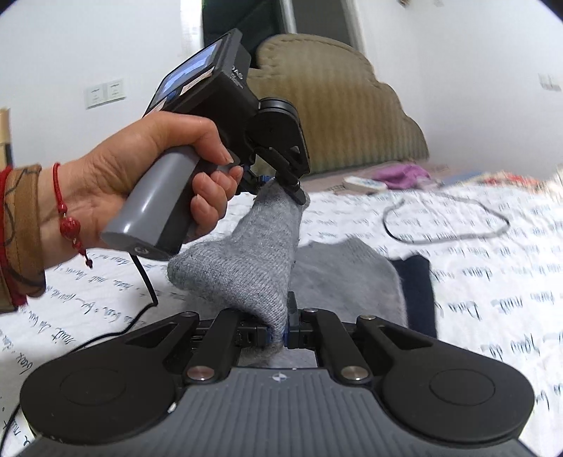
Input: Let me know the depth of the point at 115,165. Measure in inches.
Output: 5.7 inches
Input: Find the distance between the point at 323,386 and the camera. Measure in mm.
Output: 52 millimetres
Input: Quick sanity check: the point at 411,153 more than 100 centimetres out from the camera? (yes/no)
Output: yes
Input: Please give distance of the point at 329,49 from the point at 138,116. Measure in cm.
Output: 104.4 centimetres
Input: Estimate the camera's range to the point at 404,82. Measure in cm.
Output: 150.1 centimetres
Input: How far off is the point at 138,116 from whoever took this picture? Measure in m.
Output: 0.885 metres
